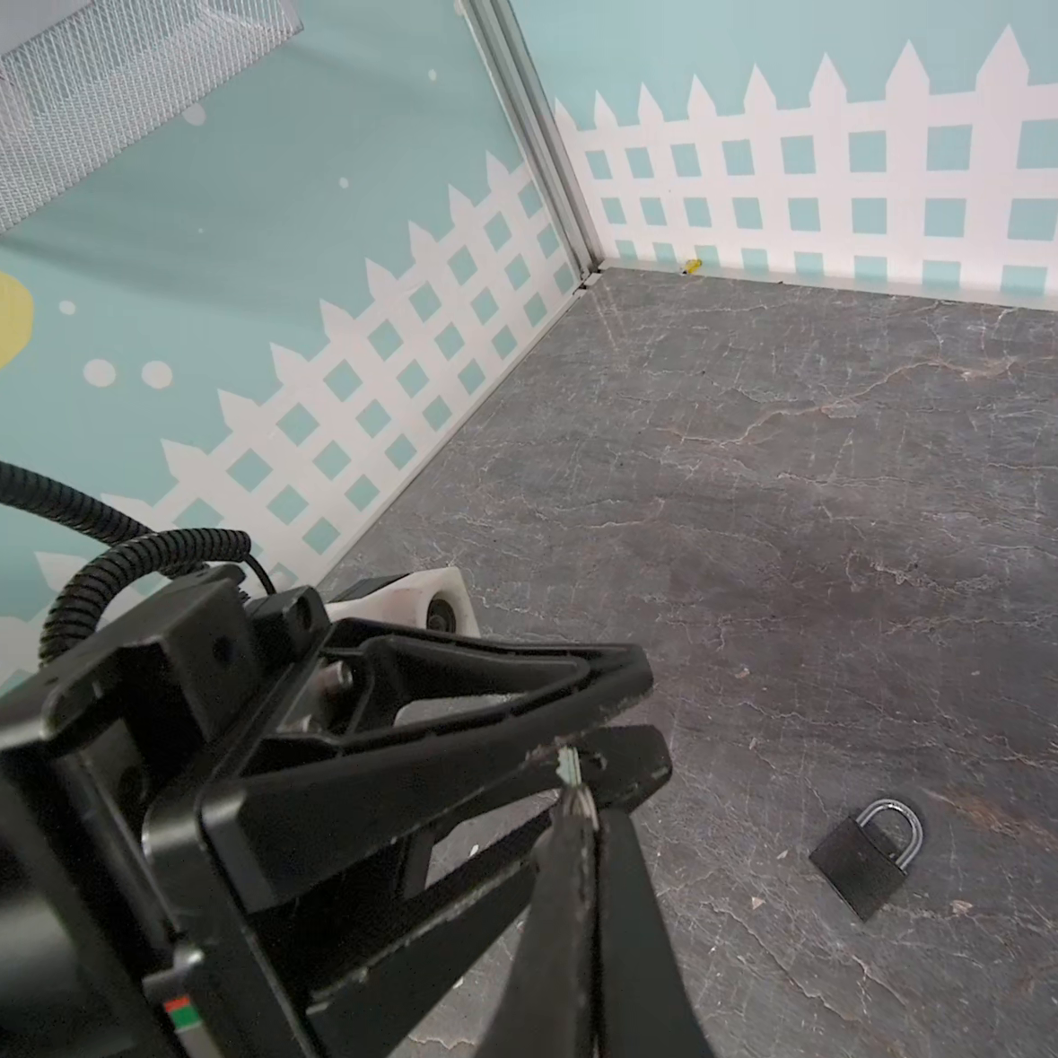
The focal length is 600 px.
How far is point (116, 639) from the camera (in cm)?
10.8
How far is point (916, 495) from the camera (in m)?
0.389
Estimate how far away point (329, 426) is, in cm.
61.9
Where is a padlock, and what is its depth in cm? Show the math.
Location: (859, 861)
Endpoints: (836, 889), (914, 811)
Size in the image = sqrt((914 - 836)**2 + (889 - 811)**2) = 110 px
Physical size ~ 5.3 cm
Distance from the camera = focal length * physical size / size in the image = 600 * 5.3 / 110 = 28.9 cm
